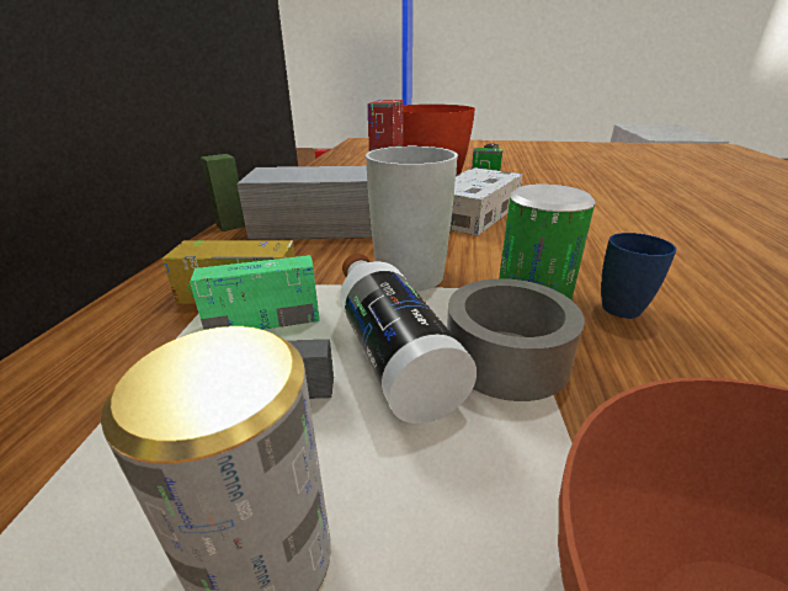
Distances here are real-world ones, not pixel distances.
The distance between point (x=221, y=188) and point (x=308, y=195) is 13.6 cm.
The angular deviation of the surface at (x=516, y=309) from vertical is 0°.
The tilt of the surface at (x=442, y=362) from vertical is 0°.
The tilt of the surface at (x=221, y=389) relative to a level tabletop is 0°.
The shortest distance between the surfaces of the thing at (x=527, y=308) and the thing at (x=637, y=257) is 7.5 cm.
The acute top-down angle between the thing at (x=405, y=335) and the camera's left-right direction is 70°.
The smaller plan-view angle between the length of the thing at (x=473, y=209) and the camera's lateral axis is 56°.
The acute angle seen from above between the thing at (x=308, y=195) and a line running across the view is 1°.
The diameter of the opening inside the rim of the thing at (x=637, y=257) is 5.1 cm.
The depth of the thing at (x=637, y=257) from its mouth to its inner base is 6.6 cm.
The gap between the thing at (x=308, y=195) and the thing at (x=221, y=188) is 1.6 cm.
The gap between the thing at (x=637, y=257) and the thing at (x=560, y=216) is 2.0 cm.
